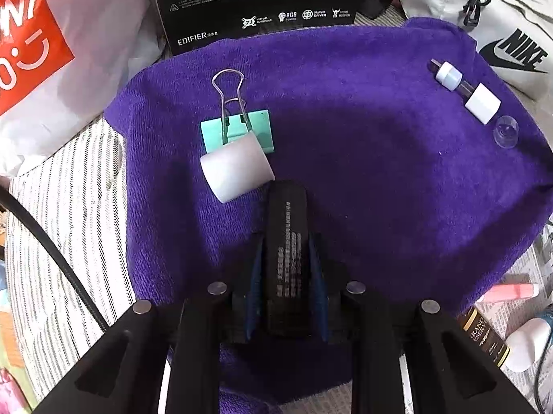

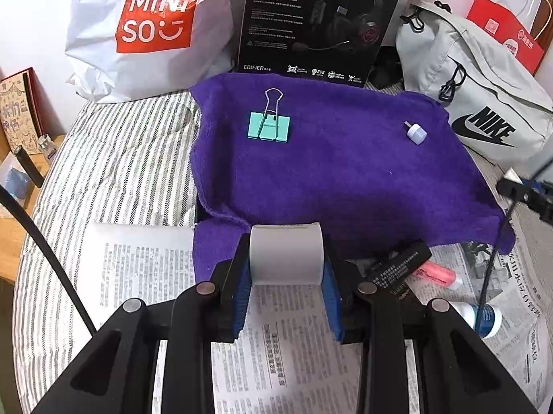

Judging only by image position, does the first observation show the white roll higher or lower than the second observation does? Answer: Higher
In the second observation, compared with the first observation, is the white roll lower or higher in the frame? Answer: Lower
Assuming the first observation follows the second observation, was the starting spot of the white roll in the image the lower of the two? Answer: Yes
